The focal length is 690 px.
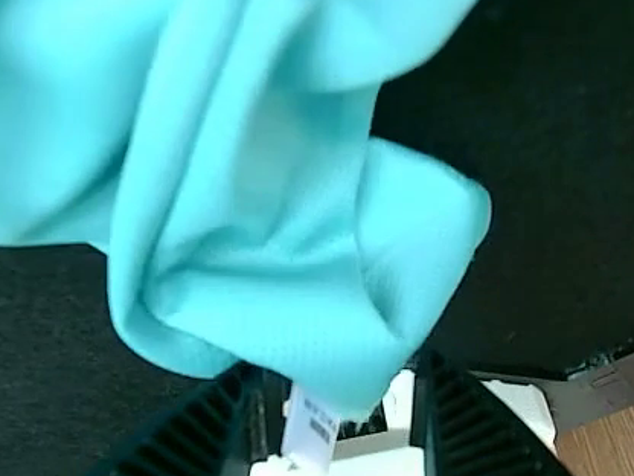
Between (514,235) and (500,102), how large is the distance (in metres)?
0.038

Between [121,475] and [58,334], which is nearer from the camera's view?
[121,475]

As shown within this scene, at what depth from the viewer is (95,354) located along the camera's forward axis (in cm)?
19.2

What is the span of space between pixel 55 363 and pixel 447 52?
13.4 cm

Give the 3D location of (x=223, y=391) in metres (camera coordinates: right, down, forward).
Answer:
(-0.016, 0.027, 0.119)

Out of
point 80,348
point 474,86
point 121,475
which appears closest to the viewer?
point 121,475

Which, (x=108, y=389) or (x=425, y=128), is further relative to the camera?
(x=108, y=389)

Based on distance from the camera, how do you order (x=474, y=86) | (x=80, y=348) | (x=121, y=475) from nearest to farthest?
(x=121, y=475)
(x=474, y=86)
(x=80, y=348)

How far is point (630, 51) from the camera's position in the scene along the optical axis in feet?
0.439

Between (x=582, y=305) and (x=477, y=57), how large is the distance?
8.7 centimetres

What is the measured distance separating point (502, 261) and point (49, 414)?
142mm

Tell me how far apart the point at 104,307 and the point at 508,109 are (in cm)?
10.8

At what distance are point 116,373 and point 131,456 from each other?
0.106m

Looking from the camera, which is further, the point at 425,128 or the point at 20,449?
the point at 20,449

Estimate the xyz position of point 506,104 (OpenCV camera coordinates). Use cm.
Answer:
(3.8, -2.7, 14.1)

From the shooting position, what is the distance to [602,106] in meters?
0.142

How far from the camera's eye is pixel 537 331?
0.648ft

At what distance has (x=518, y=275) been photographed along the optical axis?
0.580 ft

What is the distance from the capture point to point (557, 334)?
0.200 meters

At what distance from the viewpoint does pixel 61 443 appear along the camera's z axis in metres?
0.226

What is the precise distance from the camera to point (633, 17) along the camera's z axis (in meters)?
0.129

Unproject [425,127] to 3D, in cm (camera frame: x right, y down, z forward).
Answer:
(2.3, -2.3, 14.4)

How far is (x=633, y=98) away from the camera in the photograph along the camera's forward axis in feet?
0.463
